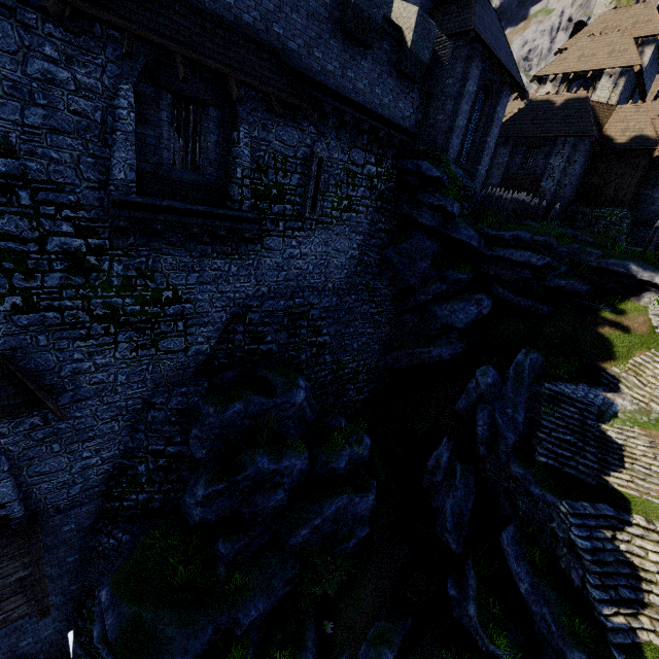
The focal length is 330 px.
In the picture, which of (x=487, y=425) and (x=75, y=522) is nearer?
(x=75, y=522)

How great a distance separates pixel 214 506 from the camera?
35.6ft

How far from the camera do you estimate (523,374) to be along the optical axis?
15.6 m

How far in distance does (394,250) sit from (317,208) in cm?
537

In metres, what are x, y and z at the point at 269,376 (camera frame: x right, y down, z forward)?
(-2.26, 1.76, 12.35)

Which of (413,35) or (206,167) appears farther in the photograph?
(413,35)

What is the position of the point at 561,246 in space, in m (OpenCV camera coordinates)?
(13.07, -4.67, 18.55)

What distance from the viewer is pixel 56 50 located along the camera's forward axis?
22.7 ft

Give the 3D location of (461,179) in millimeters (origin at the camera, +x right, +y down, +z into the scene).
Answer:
(7228, -8184, 18000)

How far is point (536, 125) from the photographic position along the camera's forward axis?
2336 centimetres

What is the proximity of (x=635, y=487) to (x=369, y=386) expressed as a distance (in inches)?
456

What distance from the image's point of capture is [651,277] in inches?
704

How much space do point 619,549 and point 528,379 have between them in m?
6.90

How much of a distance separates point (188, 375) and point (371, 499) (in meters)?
8.87

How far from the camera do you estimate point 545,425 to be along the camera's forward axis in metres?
14.5

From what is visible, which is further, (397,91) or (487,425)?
(487,425)

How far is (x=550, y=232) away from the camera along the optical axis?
18203mm

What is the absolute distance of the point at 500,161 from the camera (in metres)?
25.1

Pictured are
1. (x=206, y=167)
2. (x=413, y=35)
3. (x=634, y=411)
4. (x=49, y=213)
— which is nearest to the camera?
(x=49, y=213)

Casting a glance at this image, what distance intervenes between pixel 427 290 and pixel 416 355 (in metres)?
3.59

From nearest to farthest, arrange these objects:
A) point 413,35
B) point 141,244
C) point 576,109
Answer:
point 141,244, point 413,35, point 576,109

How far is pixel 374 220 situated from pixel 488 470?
41.8ft

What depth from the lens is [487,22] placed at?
636 inches
